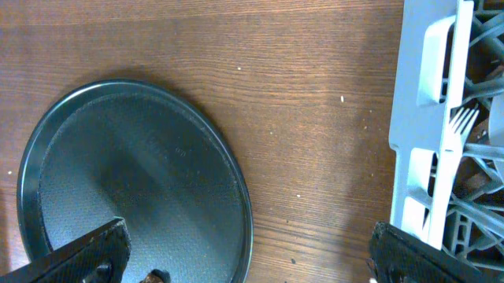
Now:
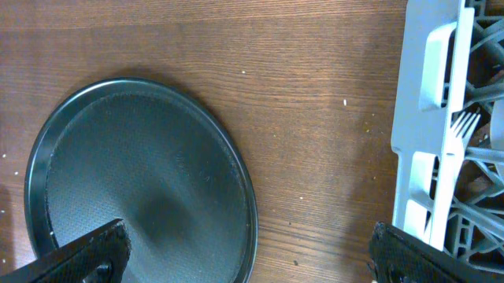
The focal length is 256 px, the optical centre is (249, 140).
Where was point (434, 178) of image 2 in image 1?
[432, 174]
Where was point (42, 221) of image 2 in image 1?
[34, 220]
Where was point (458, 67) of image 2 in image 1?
[457, 62]
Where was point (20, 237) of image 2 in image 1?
[14, 237]
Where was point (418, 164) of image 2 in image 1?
[416, 161]
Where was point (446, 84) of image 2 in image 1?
[444, 79]
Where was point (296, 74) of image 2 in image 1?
[293, 70]
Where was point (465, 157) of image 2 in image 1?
[464, 154]
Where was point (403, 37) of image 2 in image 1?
[401, 32]
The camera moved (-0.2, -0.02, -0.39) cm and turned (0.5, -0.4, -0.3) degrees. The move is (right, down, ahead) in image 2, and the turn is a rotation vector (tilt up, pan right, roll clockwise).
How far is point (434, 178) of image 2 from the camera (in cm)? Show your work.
Same point in image 1: (432, 174)
Lens distortion: small
Without the rotation = (432, 174) rotated by (-0.5, 0.4, 0.3) degrees = (435, 177)
Disparity in x = 435 - 434 = 1 px, too small to triangulate
Depth by eye ≈ 20.9 cm
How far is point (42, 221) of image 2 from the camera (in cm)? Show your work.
Same point in image 1: (34, 220)
Lens distortion: small
Without the rotation = (34, 220) rotated by (-0.5, 0.4, 0.3) degrees = (36, 221)
Disparity in x = 36 - 42 = -6 px, too small to triangulate
Depth by eye ≈ 39.2 cm
